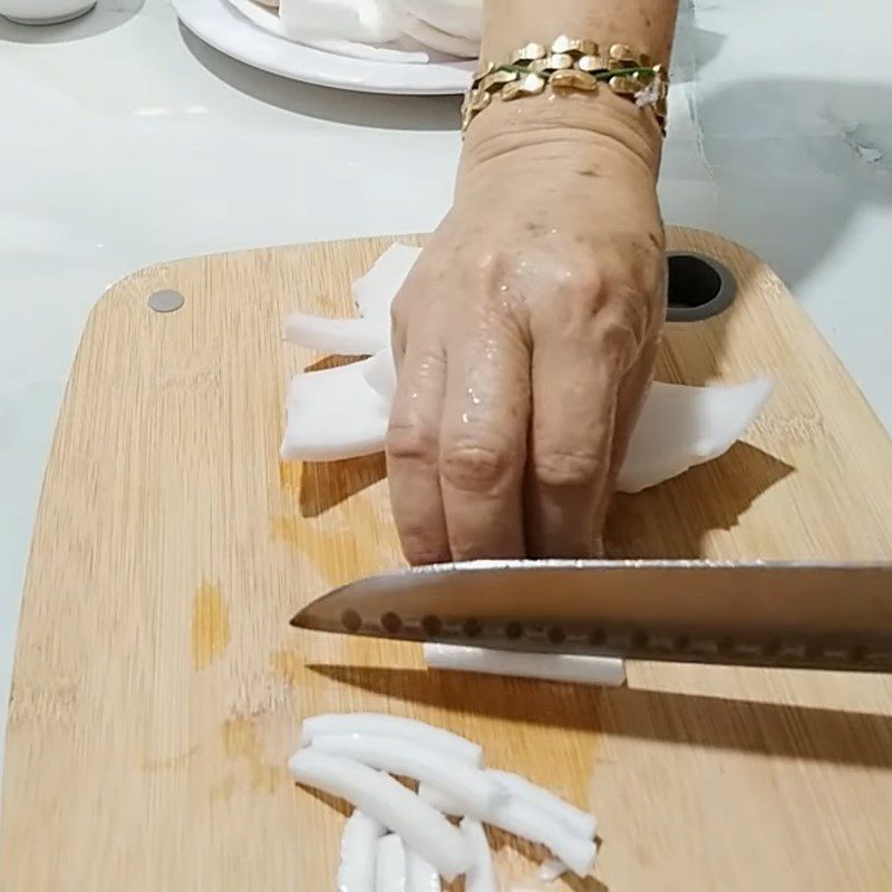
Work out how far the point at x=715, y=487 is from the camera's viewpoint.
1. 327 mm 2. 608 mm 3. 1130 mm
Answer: 2.
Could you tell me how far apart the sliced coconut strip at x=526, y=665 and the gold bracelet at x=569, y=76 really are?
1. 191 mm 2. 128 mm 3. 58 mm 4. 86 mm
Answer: 1.
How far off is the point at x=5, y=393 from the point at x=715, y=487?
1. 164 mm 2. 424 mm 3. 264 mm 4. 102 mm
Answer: 3.
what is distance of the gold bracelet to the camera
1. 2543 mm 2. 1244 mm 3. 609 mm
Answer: 3.
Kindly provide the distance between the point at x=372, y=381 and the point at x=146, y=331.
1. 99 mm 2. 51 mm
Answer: 1.
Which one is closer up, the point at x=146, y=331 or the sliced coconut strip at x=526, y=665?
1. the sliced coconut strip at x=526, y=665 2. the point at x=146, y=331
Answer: 1.
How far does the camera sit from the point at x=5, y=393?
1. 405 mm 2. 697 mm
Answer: 2.
